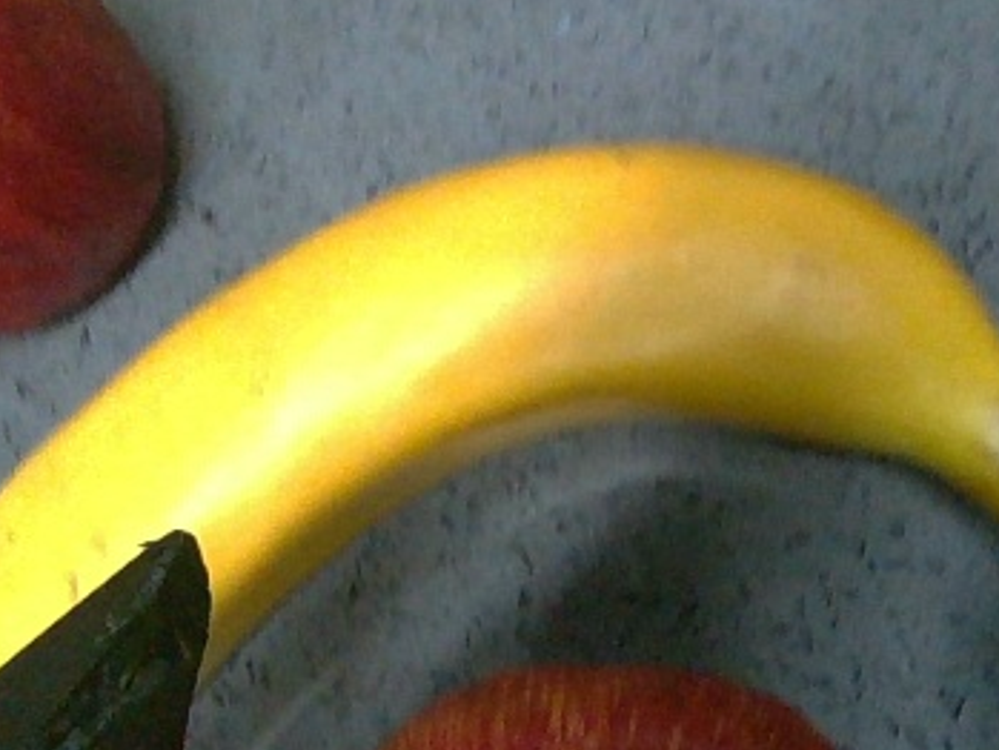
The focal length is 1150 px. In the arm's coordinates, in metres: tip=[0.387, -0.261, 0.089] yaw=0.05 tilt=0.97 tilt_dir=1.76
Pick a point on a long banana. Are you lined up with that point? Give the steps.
Long banana: pixel (513, 296)
Spot straight below the gripper: (709, 658)
Gap right in the image ≈ -0.020 m
Gap up in the image ≈ 0.039 m
Image right, in the arm's axes = (cos(yaw), sin(yaw)) = (cos(0.05), sin(0.05)) = (0.999, 0.050)
Image up, in the arm's axes = (-sin(yaw), cos(yaw)) = (-0.050, 0.999)
Move = gap right * image right + gap up * image up = -0.020 * (0.999, 0.050) + 0.039 * (-0.050, 0.999) = (-0.022, 0.038) m
Goal = tip + move = (0.387, -0.261) + (-0.022, 0.038) = (0.365, -0.223) m
Distance to move = sqrt((-0.022)^2 + 0.038^2) = 0.044 m
Lined up (within 0.02 m)? 0.044 >= 0.02, so no
